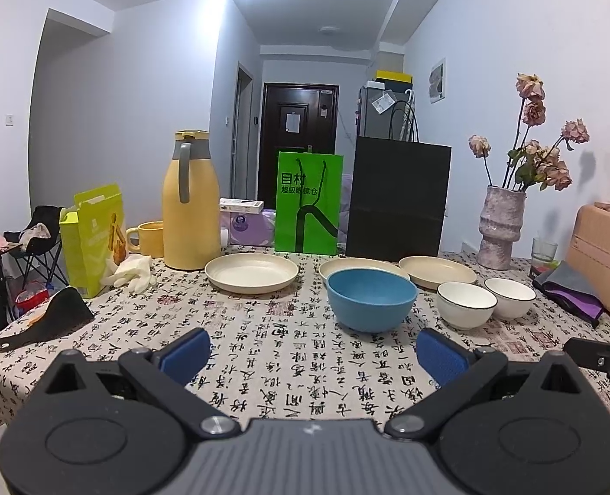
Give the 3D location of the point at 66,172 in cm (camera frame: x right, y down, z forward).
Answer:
(-293.0, -92.5, 309.4)

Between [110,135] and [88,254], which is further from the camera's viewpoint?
[110,135]

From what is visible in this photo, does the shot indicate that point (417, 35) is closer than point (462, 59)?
No

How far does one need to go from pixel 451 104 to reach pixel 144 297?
245.5 centimetres

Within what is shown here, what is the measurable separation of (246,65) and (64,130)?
2.576 meters

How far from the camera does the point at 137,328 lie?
1.567 feet

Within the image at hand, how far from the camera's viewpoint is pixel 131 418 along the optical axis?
54mm

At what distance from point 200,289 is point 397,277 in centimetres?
39.3

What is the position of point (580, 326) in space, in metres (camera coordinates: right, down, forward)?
(0.619, 0.177, 0.515)

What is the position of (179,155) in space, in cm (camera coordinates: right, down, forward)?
(-28.6, -20.9, 67.6)

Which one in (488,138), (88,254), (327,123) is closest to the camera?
(88,254)

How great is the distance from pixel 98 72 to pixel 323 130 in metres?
3.613

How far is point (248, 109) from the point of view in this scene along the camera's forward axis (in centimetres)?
449.7

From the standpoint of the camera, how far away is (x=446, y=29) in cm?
208.7

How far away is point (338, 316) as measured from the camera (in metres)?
0.518

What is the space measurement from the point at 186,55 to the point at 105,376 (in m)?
3.540

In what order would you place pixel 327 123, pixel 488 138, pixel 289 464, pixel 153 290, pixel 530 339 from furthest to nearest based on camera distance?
pixel 327 123 > pixel 488 138 > pixel 153 290 > pixel 530 339 > pixel 289 464

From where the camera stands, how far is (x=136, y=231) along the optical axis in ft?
2.652

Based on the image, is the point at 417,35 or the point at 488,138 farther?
the point at 417,35

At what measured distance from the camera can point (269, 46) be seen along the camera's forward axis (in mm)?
4527

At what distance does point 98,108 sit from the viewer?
9.503 feet

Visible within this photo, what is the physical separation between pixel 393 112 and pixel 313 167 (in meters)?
2.876

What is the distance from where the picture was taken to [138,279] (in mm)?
627
